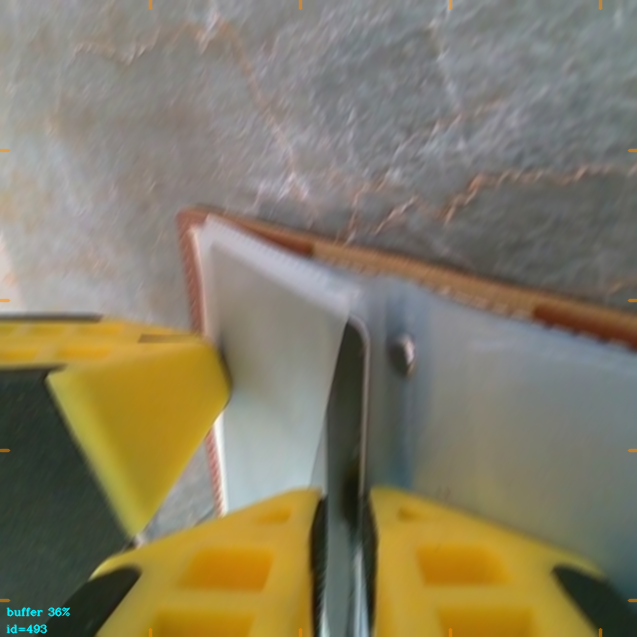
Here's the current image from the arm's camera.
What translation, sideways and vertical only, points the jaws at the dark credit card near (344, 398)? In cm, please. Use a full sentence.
Centering the claw on the dark credit card near (344, 398) means moving it 0.0 centimeters left and 2.0 centimeters up.
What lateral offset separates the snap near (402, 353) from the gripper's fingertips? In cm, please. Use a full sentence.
The left/right displacement of the snap near (402, 353) relative to the tool tip is 0.9 centimeters right.
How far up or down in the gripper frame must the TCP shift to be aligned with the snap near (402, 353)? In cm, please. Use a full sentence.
To line the gripper up with the snap near (402, 353) in its own frame, it must move 3.2 centimeters up.
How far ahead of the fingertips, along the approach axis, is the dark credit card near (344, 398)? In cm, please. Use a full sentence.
In the pointing direction, the distance still to close between the jaws and the dark credit card near (344, 398) is 0.6 centimeters.
